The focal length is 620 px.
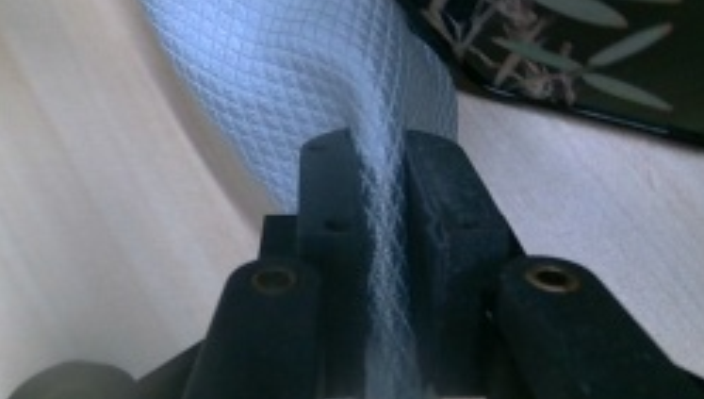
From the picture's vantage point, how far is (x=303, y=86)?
0.100 m

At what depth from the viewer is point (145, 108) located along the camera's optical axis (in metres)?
0.151

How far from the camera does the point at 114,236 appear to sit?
0.486 feet

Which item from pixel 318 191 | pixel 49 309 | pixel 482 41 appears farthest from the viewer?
pixel 49 309

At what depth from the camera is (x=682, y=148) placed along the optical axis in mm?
147

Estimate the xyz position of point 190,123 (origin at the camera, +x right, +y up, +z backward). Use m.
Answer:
(-0.040, 0.019, -0.151)

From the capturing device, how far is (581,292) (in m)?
0.068

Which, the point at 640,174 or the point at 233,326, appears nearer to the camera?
the point at 233,326

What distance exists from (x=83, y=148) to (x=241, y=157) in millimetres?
62

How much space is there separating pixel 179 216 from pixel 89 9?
0.199ft

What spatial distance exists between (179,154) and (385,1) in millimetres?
71

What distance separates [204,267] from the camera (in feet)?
0.482

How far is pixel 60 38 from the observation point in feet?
0.505

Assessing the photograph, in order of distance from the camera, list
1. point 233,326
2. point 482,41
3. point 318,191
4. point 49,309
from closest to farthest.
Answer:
point 233,326, point 318,191, point 482,41, point 49,309

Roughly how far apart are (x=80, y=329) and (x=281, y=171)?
2.96 inches

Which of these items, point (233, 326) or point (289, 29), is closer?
point (233, 326)

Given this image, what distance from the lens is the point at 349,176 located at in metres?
0.087

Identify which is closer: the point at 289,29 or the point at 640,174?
the point at 289,29

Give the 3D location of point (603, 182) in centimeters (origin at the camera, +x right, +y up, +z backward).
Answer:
(5.9, 0.4, -14.7)

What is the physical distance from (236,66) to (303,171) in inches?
1.07

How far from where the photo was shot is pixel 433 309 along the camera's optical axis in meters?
0.079

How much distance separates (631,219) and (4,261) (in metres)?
0.150

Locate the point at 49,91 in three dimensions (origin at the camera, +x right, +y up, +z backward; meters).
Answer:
(-0.078, 0.028, -0.152)
